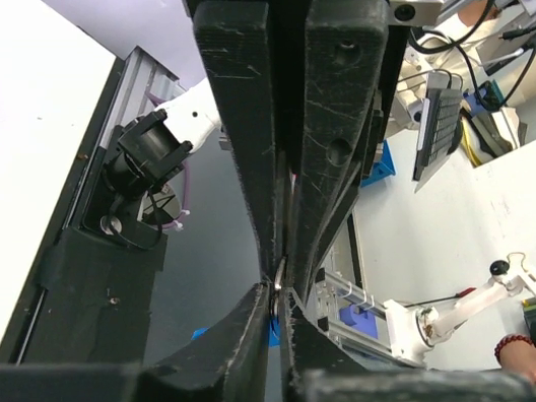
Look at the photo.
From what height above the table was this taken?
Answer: 47.2 centimetres
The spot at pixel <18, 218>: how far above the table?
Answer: 0.0 centimetres
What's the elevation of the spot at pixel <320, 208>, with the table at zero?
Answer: 40.8 centimetres
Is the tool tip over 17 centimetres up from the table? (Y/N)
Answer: Y
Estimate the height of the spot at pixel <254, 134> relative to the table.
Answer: 40.5 centimetres
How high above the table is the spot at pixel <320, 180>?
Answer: 41.4 centimetres
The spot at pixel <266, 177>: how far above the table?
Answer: 39.8 centimetres
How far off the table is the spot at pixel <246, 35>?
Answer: 42.6 centimetres
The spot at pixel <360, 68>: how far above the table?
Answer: 44.5 centimetres
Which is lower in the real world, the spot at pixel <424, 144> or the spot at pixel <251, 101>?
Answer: the spot at pixel <424, 144>
